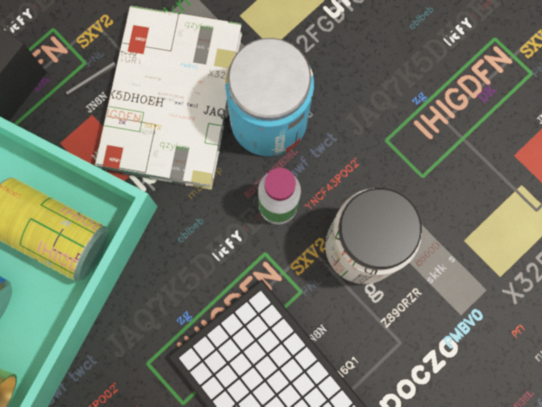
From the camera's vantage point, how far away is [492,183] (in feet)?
2.945

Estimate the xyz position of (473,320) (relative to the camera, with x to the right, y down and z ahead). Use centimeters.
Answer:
(21.7, 12.5, 87.1)

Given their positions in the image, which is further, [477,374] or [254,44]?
[477,374]

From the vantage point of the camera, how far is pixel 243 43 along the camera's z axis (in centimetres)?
92.5

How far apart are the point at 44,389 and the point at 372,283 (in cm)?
35.7

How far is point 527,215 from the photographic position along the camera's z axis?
89.2cm

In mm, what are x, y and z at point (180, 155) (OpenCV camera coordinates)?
(-99, -52, 874)

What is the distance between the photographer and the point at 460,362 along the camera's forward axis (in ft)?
2.832

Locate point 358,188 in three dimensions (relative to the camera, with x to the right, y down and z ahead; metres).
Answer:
(0.097, -0.017, 0.896)

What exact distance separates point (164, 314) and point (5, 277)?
18.1 centimetres

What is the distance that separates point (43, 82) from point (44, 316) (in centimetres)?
26.6

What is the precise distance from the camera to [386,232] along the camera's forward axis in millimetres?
746

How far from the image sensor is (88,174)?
836mm

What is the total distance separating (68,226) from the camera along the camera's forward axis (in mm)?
819

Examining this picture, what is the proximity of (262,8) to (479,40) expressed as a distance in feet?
0.821

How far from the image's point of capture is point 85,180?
89.2cm

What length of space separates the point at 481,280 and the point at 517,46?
0.887ft

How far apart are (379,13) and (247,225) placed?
11.39 inches

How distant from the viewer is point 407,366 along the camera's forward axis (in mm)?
862
